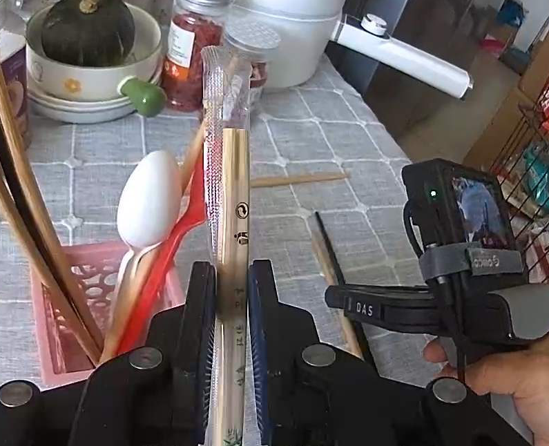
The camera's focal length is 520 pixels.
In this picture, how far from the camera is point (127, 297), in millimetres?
226 mm
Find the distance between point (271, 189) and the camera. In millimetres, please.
431 mm
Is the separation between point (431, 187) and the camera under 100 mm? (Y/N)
N
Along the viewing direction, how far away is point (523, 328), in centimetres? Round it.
19 cm
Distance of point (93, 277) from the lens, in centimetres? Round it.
23 cm
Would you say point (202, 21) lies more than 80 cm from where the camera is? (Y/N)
N
